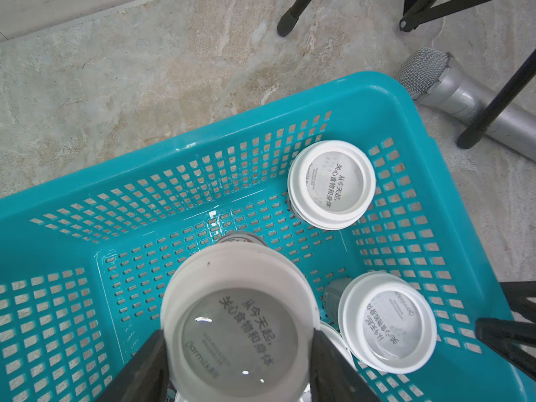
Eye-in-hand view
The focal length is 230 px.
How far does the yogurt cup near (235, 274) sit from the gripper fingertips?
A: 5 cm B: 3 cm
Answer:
B
